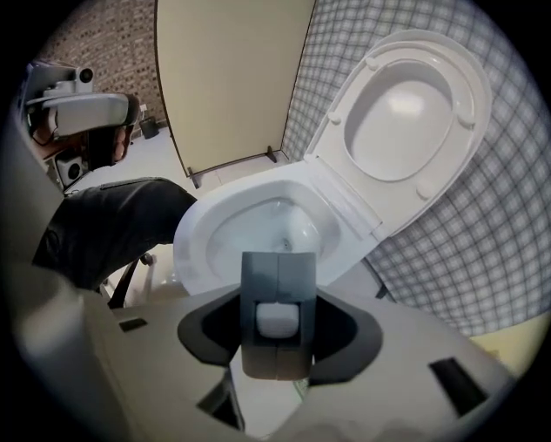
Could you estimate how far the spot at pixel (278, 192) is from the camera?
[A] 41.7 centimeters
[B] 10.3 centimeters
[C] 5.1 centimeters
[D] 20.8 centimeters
[A]
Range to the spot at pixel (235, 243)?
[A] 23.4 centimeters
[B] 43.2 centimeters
[B]
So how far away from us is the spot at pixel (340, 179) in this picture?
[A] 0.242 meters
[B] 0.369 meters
[B]
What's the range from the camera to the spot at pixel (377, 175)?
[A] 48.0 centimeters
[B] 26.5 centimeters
[B]
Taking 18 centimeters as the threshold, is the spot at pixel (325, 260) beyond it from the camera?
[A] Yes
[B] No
[A]
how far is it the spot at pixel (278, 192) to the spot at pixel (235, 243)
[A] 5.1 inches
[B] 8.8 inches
[B]
